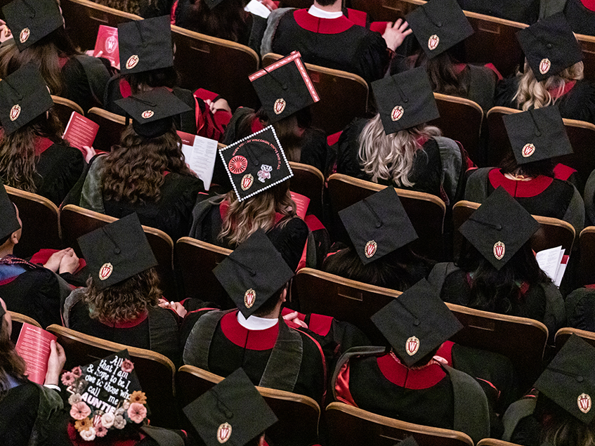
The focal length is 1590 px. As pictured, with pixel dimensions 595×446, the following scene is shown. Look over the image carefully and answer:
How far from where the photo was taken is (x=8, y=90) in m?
8.28

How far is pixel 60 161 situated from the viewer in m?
8.37

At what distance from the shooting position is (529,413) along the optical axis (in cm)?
628

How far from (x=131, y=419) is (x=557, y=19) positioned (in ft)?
14.7

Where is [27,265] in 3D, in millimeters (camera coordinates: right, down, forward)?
(-1223, 191, 7178)

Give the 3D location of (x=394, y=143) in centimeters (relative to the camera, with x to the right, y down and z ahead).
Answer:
(51, -42, 830)

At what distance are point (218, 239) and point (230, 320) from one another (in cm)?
118

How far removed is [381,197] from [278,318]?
928mm

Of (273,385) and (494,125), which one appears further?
(494,125)

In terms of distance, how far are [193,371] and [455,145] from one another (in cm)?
285

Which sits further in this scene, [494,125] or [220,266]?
[494,125]

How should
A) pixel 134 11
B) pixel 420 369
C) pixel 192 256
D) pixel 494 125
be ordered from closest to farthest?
pixel 420 369
pixel 192 256
pixel 494 125
pixel 134 11

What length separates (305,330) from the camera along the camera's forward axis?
6977mm

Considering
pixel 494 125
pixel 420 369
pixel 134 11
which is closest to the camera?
pixel 420 369

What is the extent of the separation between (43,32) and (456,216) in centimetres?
280

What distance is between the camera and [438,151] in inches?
330

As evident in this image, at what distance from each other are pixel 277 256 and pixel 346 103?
275cm

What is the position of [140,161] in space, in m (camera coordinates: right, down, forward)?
(-0.80, -0.31, 8.02)

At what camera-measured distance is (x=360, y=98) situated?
9.24 meters

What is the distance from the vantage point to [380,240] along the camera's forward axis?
7102 millimetres

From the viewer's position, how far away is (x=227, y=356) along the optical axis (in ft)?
21.6

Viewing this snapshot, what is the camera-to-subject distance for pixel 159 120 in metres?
8.20

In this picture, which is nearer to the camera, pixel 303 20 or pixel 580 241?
pixel 580 241
